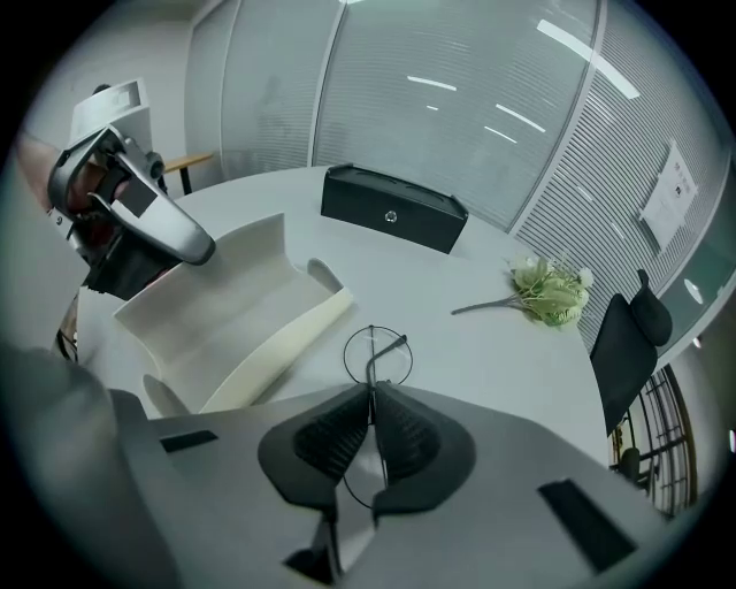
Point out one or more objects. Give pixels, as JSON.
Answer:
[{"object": "glasses", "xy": [377, 354]}]

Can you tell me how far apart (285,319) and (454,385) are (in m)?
0.157

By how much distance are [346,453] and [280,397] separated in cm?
5.7

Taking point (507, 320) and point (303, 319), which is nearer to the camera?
point (303, 319)

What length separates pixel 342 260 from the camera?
0.712 feet

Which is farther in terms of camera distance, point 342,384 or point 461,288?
point 461,288

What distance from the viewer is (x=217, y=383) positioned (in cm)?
8.9

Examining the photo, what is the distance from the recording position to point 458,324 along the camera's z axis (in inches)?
7.30

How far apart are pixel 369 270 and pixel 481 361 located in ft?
0.536

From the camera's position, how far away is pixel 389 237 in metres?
0.289

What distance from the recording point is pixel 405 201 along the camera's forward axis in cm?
25.4

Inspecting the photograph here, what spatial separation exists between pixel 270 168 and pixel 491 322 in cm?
145.1

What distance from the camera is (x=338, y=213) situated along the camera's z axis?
0.286 metres

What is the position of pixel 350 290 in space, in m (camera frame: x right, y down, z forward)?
(-0.023, -0.007, 0.185)

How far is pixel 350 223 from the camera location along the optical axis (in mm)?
294

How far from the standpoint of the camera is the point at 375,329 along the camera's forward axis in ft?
0.519

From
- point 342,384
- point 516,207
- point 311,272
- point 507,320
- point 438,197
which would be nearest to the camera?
point 342,384

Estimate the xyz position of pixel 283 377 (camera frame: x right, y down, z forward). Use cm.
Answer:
(-6.3, 5.8, 11.1)
